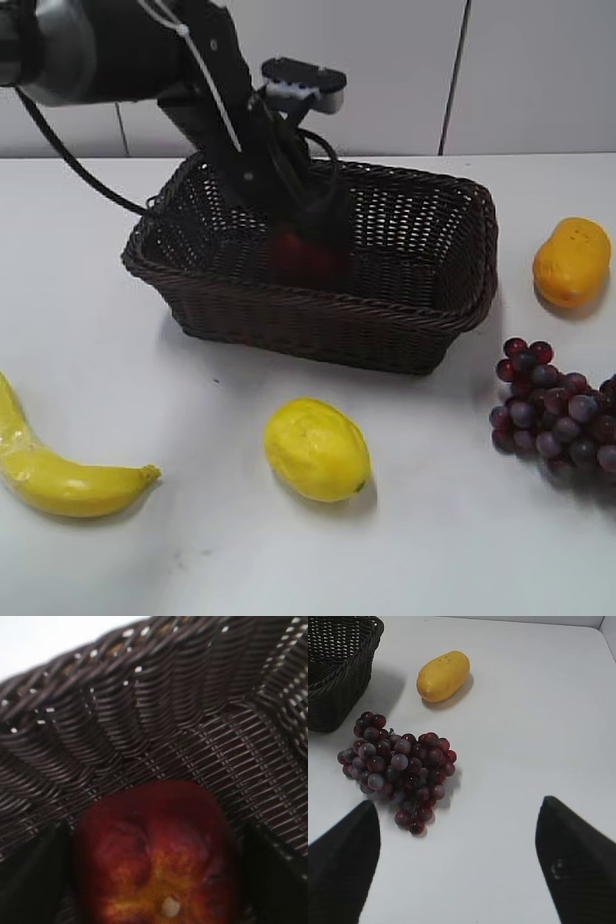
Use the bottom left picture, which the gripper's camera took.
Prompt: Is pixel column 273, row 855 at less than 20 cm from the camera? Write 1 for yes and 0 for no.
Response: 1

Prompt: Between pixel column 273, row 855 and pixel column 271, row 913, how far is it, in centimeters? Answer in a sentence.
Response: The estimated distance from pixel column 273, row 855 to pixel column 271, row 913 is 1.8 cm.

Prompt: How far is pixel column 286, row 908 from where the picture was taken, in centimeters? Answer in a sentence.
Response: Along the camera's viewing axis, pixel column 286, row 908 is 8.7 cm out.

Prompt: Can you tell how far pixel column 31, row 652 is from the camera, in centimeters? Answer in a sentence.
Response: Pixel column 31, row 652 has a depth from the camera of 22.7 cm.

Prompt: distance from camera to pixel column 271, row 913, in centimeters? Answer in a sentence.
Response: The camera is separated from pixel column 271, row 913 by 9.8 cm.

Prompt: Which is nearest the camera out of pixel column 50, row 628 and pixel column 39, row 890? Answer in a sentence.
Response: When pixel column 50, row 628 and pixel column 39, row 890 are compared by distance to the camera, the closer is pixel column 39, row 890.

